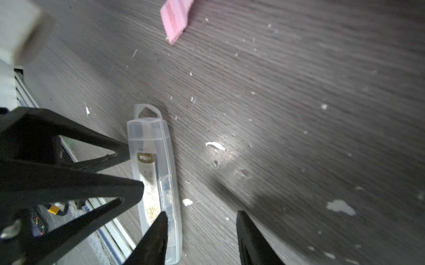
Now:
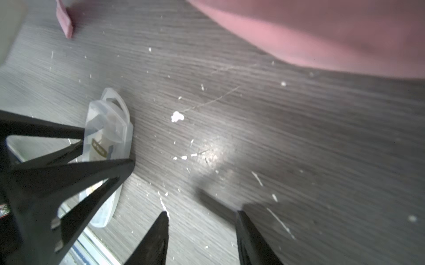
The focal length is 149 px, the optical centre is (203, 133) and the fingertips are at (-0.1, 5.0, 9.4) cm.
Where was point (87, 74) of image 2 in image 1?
[185, 93]
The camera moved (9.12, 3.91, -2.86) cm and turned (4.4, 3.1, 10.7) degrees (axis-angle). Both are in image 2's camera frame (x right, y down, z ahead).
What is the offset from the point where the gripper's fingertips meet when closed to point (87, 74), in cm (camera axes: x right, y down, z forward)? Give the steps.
In image 1: (185, 93)
Lens distortion: small
Corrected for the turn = (185, 93) rotated by (-4.4, -3.1, -10.7) degrees = (171, 109)
Parallax in x = 171 - 87 = 84 px
Pixels from centre = 171 - 203 = -32 px
Depth = (focal length · move right - pixels from centre · move ahead) / parallax = (149 · 9.12 - (-32) · (-2.86)) / 84 = (1358.88 - 91.52) / 84 = 1267.36 / 84 = 15.1 cm
Right of the camera ≈ -11.8 cm
Down from the camera ≈ -5.7 cm
From the fingertips = (right, down, depth) - fingertips = (-11.8, -5.7, 15.1) - (-0.1, 5.0, 9.4) = (-11.7, -10.7, 5.7) cm
Between the fingers? no
